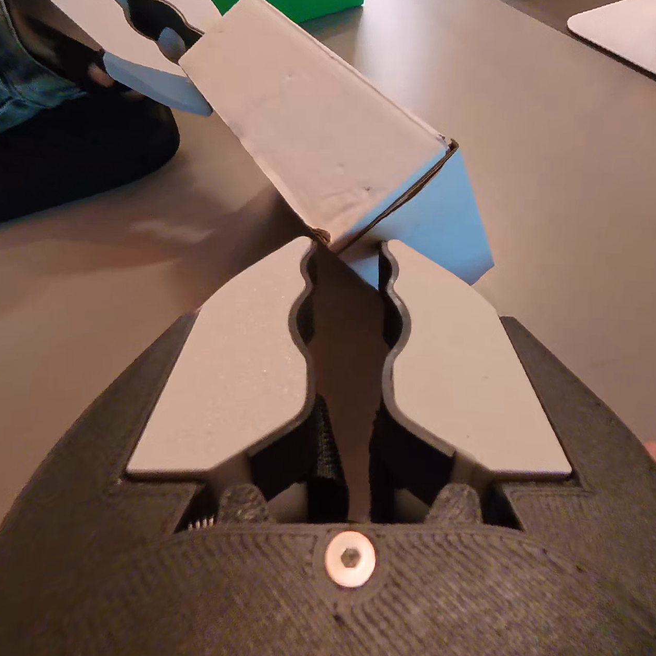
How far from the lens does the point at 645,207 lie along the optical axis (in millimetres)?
253

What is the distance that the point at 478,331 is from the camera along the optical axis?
90 millimetres

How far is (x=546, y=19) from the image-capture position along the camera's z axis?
38.5cm

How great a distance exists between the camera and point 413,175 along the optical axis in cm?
12.6

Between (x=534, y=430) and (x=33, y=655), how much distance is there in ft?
0.228

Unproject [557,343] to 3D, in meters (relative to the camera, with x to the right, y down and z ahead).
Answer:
(0.120, 0.005, 0.214)

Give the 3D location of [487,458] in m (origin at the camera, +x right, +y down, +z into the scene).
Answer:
(0.025, 0.019, 0.068)

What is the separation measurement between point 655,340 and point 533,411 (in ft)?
0.628

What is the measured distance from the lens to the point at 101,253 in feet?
0.868

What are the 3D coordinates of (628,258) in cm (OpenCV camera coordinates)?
(18.0, -4.3, 23.5)

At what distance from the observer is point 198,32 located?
21.6cm

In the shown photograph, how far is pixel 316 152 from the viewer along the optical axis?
0.145 metres

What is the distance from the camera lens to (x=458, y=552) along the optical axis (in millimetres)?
54

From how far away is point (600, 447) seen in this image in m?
0.068
